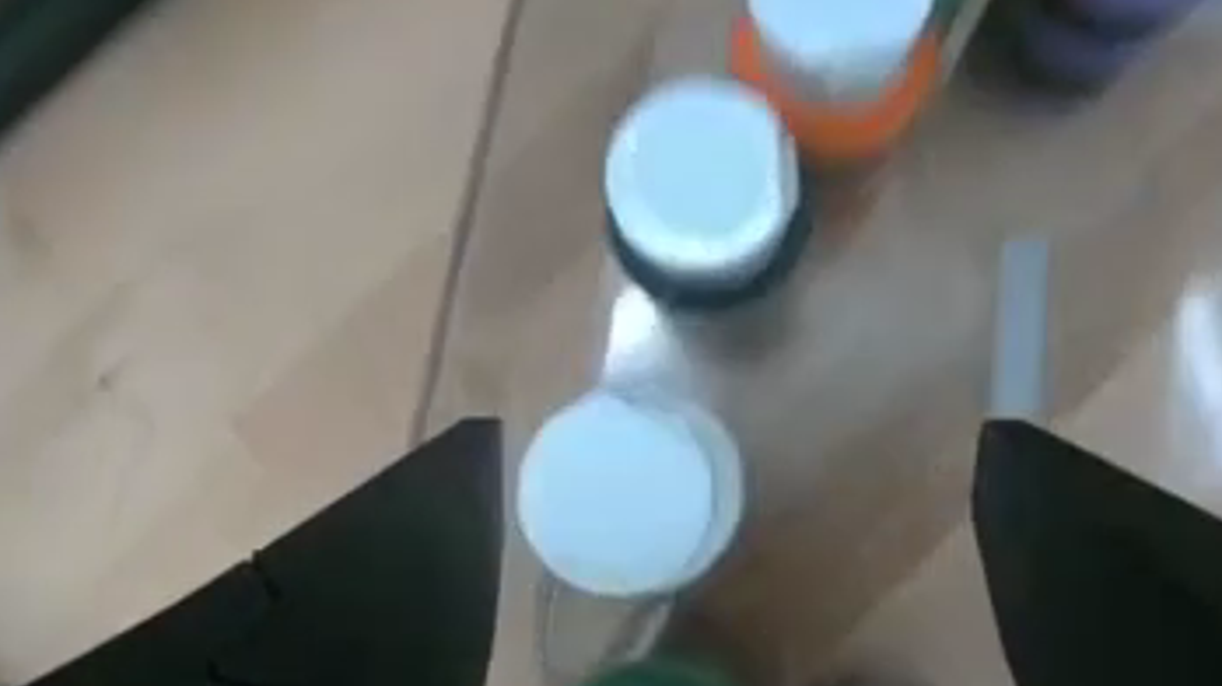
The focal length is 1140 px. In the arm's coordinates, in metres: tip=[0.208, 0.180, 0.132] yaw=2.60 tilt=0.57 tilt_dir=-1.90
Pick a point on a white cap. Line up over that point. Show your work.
White cap: pixel (628, 488)
Spot straight below the gripper: (798, 487)
Offset right in the picture ≈ -0.021 m
Offset up in the picture ≈ -0.002 m
Picture right, in the arm's axes = (cos(yaw), sin(yaw)) = (cos(2.60), sin(2.60)) = (-0.857, 0.516)
Picture up, in the arm's axes = (-sin(yaw), cos(yaw)) = (-0.516, -0.857)
Move = offset right * picture right + offset up * picture up = -0.021 * (-0.857, 0.516) + (-0.002) * (-0.516, -0.857) = (0.019, -0.009) m
Goal = tip + move = (0.208, 0.180) + (0.019, -0.009) = (0.227, 0.171) m
Length of the move = sqrt(0.019^2 + (-0.009)^2) = 0.021 m
Lined up before the move (within 0.02 m)? 0.021 >= 0.02, so no
